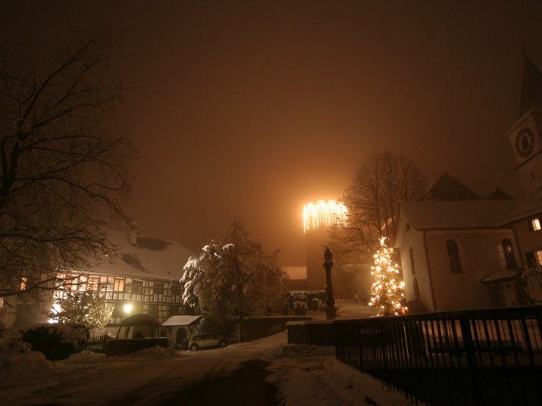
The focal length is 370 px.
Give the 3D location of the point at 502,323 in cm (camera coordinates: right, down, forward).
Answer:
(258, 134, 402)

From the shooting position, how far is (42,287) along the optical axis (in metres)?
12.7

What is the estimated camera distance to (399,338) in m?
6.19

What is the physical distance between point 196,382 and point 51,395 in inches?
137

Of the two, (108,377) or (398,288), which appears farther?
(398,288)

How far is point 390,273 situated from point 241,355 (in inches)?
408

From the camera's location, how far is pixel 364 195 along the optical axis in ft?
115

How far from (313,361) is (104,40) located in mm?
14643

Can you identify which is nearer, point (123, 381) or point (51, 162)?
point (123, 381)

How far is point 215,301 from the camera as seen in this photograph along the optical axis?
3237 centimetres

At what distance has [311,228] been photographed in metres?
54.6

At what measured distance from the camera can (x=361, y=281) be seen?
47577 mm

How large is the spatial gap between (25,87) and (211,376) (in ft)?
38.3

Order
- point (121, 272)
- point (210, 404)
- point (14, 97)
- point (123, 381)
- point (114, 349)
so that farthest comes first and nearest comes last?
point (121, 272) → point (114, 349) → point (14, 97) → point (123, 381) → point (210, 404)

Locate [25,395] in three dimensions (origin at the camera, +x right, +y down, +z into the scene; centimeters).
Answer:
(-594, 467, 890)

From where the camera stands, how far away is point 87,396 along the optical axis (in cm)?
836

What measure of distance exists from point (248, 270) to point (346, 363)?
23.9m

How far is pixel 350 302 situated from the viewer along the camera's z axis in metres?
46.2

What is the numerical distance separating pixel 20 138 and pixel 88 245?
442 centimetres

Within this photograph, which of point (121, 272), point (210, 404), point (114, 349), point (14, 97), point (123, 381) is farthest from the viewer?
point (121, 272)

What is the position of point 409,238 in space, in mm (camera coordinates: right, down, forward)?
(13107, 3415, 34315)

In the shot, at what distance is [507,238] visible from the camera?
3163 cm

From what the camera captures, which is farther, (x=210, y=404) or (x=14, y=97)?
(x=14, y=97)
